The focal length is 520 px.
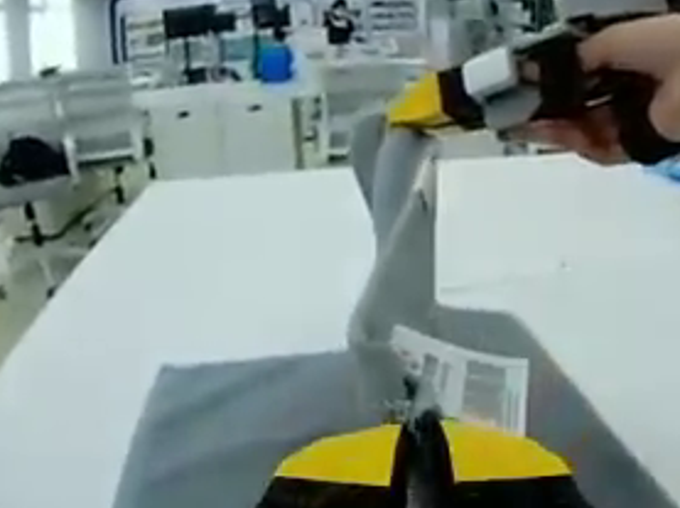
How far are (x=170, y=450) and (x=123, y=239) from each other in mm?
536

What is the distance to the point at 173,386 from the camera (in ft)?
1.557

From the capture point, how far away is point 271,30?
5.508 meters

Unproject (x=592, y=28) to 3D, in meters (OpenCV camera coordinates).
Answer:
(0.135, -0.123, 0.240)

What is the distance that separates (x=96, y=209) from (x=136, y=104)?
978 millimetres

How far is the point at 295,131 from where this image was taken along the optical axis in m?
2.813

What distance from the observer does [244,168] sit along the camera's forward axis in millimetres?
2833

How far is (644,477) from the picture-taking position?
0.309 meters

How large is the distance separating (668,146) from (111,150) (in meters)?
2.893

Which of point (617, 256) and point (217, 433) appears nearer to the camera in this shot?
point (217, 433)

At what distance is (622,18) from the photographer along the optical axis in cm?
23.1

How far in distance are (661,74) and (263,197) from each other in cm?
85.7

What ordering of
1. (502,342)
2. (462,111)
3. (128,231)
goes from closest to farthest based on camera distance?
(462,111), (502,342), (128,231)

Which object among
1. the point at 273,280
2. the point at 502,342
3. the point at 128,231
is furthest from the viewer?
the point at 128,231

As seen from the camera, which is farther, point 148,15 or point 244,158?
point 148,15

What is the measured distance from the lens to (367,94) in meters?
2.815

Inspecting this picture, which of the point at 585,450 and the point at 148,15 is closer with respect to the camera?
the point at 585,450

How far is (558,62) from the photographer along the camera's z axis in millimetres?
251

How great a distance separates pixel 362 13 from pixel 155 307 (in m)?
5.692

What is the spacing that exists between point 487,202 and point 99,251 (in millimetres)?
678

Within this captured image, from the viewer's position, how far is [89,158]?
262.9 centimetres

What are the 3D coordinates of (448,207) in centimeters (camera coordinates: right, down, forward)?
(18.9, -8.1, 90.0)

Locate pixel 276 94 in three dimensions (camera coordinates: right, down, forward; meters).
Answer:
(-0.384, -0.891, 2.867)
